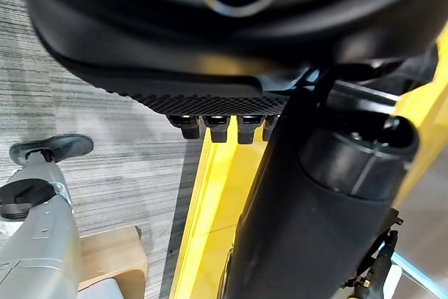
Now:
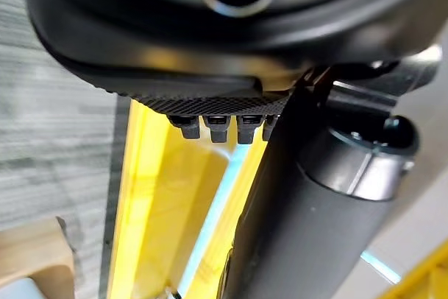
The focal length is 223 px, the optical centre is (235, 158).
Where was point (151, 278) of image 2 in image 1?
[207, 290]
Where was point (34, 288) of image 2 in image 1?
[116, 288]
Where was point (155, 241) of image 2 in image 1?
[213, 255]
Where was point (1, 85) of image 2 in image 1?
[107, 119]
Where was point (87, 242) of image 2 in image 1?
[155, 250]
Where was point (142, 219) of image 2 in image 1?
[204, 234]
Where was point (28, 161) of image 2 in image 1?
[119, 179]
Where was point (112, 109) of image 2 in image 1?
hidden
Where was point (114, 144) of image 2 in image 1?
[184, 164]
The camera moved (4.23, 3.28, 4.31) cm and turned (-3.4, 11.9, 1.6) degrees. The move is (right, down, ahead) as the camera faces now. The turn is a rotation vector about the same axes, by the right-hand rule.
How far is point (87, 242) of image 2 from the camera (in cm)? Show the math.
In image 1: (155, 250)
Lens distortion: small
Corrected for the turn = (155, 250) rotated by (3.4, -11.9, -1.6) degrees = (103, 246)
Shift in x = 103 - 87 = 16 px
Pixels from centre = 103 - 235 = -132 px
Depth = (focal length * move right - pixels from centre * move ahead) / shift = (223 * 4.23 - (-132) * 4.31) / 16 = (943.29 - (-568.92)) / 16 = 1512.21 / 16 = 94.5 cm
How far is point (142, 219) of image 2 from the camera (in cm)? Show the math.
In image 1: (204, 234)
Lens distortion: small
Corrected for the turn = (204, 234) rotated by (3.4, -11.9, -1.6) degrees = (158, 224)
Shift in x = 158 - 142 = 16 px
Pixels from centre = 158 - 235 = -77 px
Depth = (focal length * move right - pixels from centre * move ahead) / shift = (223 * 4.23 - (-77) * 4.31) / 16 = (943.29 - (-331.87)) / 16 = 1275.16 / 16 = 79.7 cm
